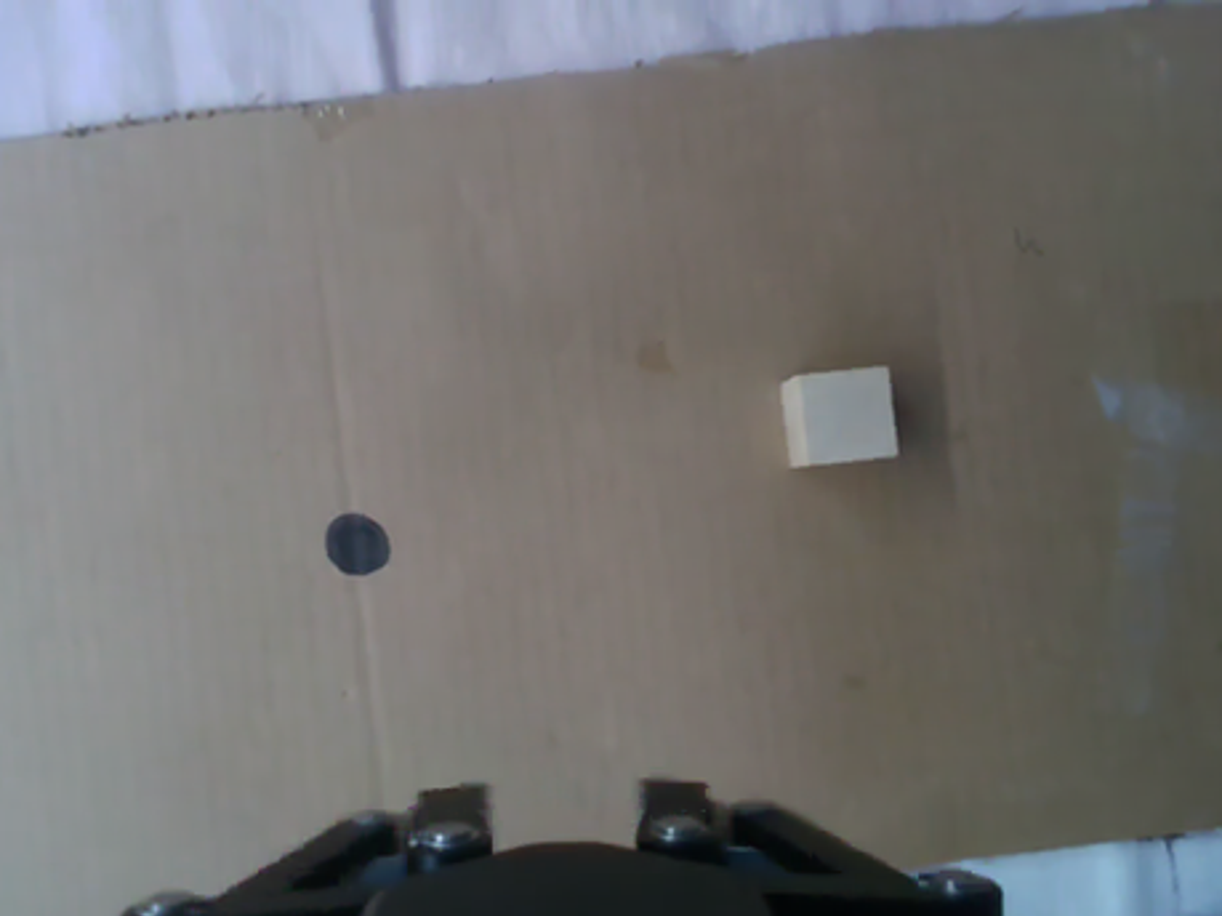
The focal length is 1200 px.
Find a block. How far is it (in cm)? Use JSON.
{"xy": [839, 422], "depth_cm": 39.8}
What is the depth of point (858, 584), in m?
0.42
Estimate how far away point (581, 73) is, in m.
0.43
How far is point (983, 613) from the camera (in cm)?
42.2
